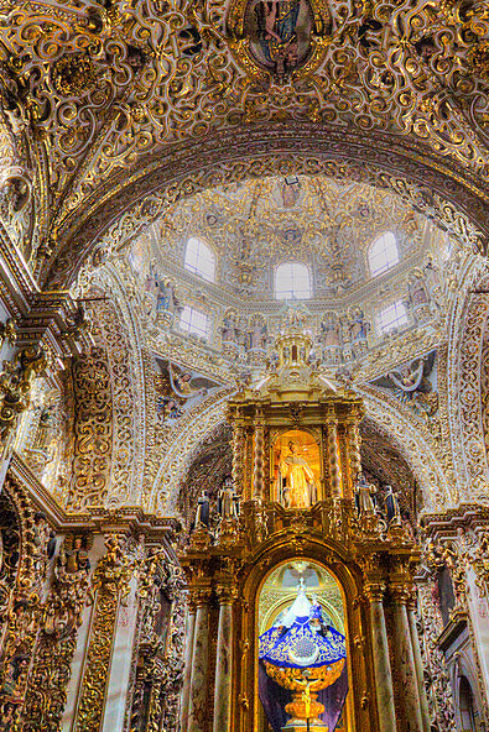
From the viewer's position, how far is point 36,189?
10554 mm

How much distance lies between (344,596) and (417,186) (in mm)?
9238

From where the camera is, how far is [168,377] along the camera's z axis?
63.6 feet

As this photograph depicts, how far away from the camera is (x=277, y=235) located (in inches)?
903

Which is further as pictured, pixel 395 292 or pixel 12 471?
pixel 395 292

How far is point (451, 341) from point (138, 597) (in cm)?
984

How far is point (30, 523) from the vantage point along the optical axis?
1500cm

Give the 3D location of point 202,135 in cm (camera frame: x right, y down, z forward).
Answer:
(-75, -411, 1160)

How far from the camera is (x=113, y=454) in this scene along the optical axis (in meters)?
17.8

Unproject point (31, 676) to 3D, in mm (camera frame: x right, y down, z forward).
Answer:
(-4204, 6058, 14919)

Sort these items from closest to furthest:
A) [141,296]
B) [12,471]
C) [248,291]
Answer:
1. [12,471]
2. [141,296]
3. [248,291]

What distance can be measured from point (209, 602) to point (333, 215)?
41.6 feet

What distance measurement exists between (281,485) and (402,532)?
340cm

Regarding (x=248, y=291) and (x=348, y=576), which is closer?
(x=348, y=576)

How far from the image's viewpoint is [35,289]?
33.6 ft

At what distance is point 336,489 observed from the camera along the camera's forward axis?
17.6 meters

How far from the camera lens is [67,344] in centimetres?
1099

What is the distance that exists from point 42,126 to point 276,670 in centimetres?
1179

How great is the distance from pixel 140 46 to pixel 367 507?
12044 millimetres

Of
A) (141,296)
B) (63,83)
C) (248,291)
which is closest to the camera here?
(63,83)

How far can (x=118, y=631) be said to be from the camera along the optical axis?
15921mm

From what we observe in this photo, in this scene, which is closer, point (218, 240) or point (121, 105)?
point (121, 105)

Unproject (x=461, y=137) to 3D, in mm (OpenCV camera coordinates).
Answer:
(3545, -3732, 10486)
